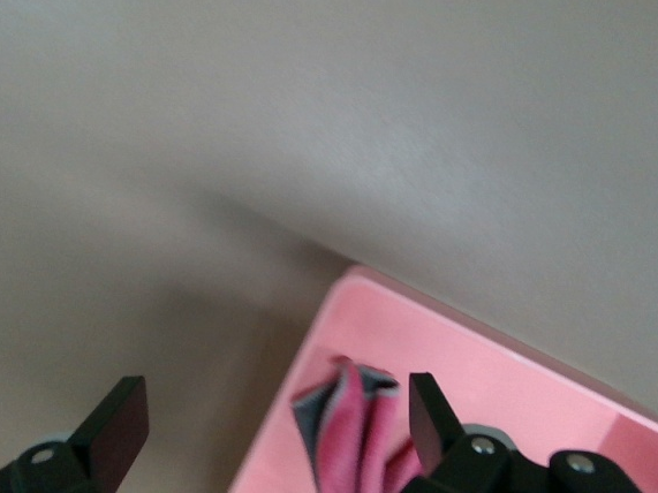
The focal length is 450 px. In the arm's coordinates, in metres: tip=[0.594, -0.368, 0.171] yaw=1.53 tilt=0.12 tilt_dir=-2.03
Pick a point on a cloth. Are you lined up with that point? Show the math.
Cloth: at (346, 417)
Where the gripper would land: (319, 282)
Offset right in the image ≈ 0.021 m
Offset up in the image ≈ -0.089 m
Image right, in the arm's axes = (cos(yaw), sin(yaw)) = (cos(1.53), sin(1.53)) = (0.041, 0.999)
Image up, in the arm's axes = (-sin(yaw), cos(yaw)) = (-0.999, 0.041)
Move = offset right × image right + offset up × image up = 0.021 × (0.041, 0.999) + (-0.089) × (-0.999, 0.041) = (0.090, 0.017) m
Target = tip + move = (0.594, -0.368) + (0.090, 0.017) = (0.684, -0.351) m
Distance to move = √(0.090² + 0.017²) = 0.092 m
Lined up (within 0.02 m)? 0.092 ≥ 0.02, so no
